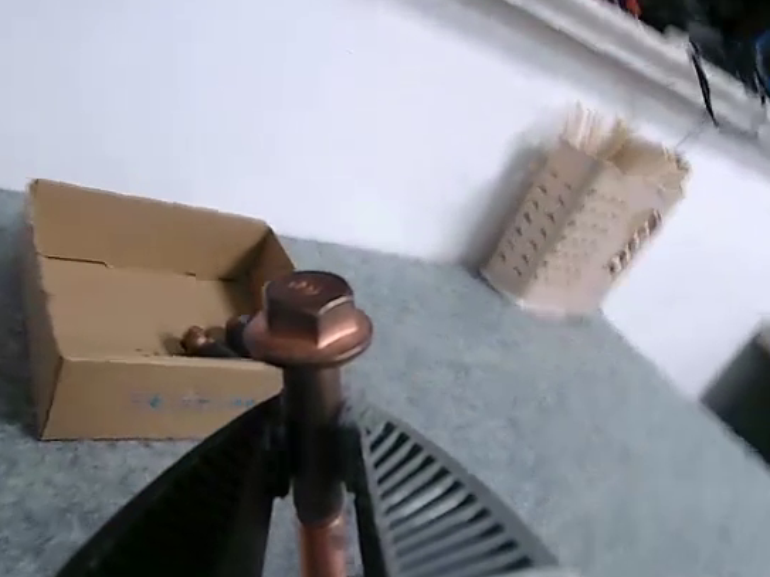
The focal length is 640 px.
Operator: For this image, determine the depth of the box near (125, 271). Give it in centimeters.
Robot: around 41.6 cm
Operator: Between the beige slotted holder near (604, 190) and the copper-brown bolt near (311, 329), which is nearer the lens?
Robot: the copper-brown bolt
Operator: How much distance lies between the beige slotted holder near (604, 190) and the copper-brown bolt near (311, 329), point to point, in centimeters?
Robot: around 58.5 cm
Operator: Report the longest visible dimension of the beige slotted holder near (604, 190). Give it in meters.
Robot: around 0.214 m
